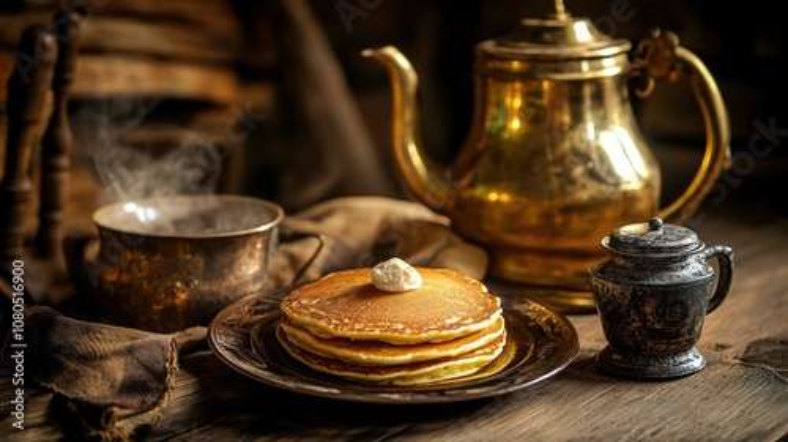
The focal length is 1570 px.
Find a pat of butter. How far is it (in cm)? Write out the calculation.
Pixel: (396, 277)
Endpoints: (372, 273), (420, 278)
Size in pixels = √((420 − 372)² + (278 − 273)²) = 48 px
Actual size ≈ 2.7 cm
Depth = focal length × actual size ÷ size in pixels = 1570 × 2.7 ÷ 48 = 88.3 cm
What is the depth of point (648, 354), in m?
0.916
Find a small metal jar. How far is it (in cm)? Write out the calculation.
Pixel: (656, 299)
Endpoints: (639, 376), (673, 226)
Size in pixels = √((673 − 639)² + (376 − 226)²) = 154 px
Actual size ≈ 8.8 cm
Depth = focal length × actual size ÷ size in pixels = 1570 × 8.8 ÷ 154 = 89.7 cm
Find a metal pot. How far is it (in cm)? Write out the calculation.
Pixel: (180, 258)
Endpoints: (82, 280), (319, 235)
Size in pixels = √((319 − 82)² + (280 − 235)²) = 241 px
Actual size ≈ 14.8 cm
Depth = focal length × actual size ÷ size in pixels = 1570 × 14.8 ÷ 241 = 96.4 cm
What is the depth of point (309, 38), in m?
1.447
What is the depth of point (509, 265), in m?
1.076
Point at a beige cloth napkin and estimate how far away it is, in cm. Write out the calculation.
Pixel: (374, 239)
Endpoints: (282, 243), (486, 253)
Size in pixels = √((486 − 282)² + (253 − 243)²) = 204 px
Actual size ≈ 14.8 cm
Depth = focal length × actual size ÷ size in pixels = 1570 × 14.8 ÷ 204 = 113.9 cm
